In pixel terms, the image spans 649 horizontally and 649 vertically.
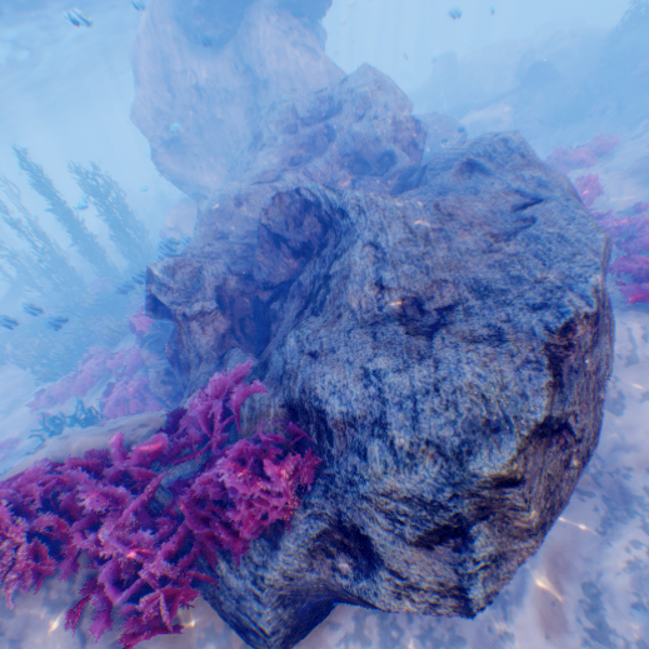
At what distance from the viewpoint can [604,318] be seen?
174 inches

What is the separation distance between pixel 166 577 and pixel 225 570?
61 cm

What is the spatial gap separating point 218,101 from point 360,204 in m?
15.8

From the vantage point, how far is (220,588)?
4.04 meters

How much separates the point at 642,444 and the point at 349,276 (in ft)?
15.7

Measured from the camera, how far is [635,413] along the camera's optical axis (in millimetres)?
5587

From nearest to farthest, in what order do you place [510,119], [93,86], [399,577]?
1. [399,577]
2. [510,119]
3. [93,86]

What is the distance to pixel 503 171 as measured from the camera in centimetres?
704

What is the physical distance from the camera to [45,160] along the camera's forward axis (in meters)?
84.2

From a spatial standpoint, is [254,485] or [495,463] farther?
[254,485]

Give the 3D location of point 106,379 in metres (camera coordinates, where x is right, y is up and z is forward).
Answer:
(-7.33, -1.92, 13.95)

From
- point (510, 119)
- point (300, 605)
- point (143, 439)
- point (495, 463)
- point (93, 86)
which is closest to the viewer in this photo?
point (495, 463)

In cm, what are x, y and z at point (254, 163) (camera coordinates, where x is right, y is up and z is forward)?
(-203, 474, 1236)

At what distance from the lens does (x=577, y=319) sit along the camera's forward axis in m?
3.74

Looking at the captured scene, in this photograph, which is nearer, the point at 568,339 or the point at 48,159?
the point at 568,339

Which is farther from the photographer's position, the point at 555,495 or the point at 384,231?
the point at 384,231

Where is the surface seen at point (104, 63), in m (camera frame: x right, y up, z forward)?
(-17.33, 20.61, 34.31)

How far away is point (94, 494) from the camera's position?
14.0ft

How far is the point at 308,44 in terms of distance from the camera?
17317 millimetres

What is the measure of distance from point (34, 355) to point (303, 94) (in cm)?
1639

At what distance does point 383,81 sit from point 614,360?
10480mm

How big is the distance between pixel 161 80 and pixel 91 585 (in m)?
20.8

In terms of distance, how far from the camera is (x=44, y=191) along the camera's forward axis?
788 inches
